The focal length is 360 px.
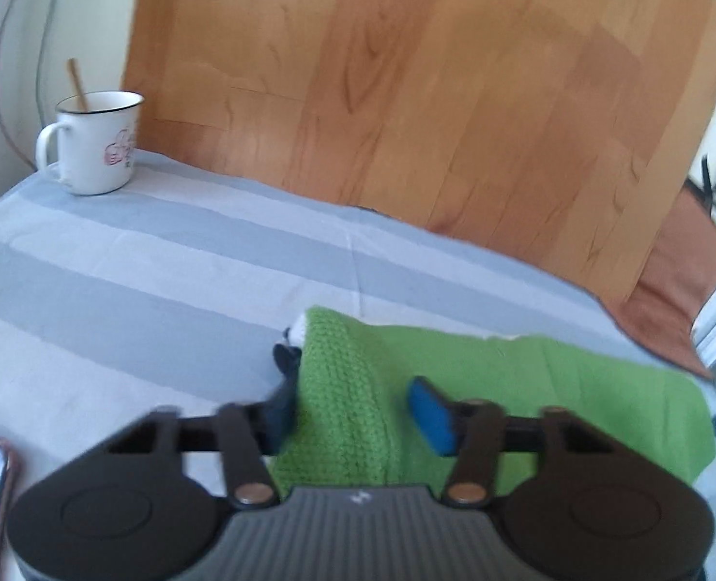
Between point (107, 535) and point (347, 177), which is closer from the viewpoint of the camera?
point (107, 535)

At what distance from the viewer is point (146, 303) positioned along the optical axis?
0.197 m

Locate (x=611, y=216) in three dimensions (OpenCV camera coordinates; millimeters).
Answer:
(342, -102, 398)

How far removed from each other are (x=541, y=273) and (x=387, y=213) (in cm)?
22.3

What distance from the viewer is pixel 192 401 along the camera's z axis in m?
0.162

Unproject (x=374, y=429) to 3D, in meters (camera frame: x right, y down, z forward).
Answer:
(0.006, 0.048, 0.119)

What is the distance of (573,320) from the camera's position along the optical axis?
0.369 m

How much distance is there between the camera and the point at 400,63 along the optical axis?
1.029ft

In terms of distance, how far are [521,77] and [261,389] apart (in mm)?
382

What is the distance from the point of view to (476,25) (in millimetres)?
280

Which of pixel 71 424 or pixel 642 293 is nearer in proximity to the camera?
pixel 71 424

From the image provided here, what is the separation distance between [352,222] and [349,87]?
0.468 feet

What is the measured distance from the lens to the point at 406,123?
355 mm

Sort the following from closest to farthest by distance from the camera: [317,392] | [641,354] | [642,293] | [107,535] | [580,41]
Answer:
[107,535], [317,392], [580,41], [641,354], [642,293]

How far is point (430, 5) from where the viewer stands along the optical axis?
0.884 feet

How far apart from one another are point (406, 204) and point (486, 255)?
113 mm

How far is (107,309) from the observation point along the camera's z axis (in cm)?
18.2

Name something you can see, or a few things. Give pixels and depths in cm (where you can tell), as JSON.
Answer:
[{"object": "green knitted garment", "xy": [521, 385]}, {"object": "wooden board", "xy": [424, 105], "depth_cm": 34.2}, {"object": "white mug", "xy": [95, 143], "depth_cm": 23.1}]
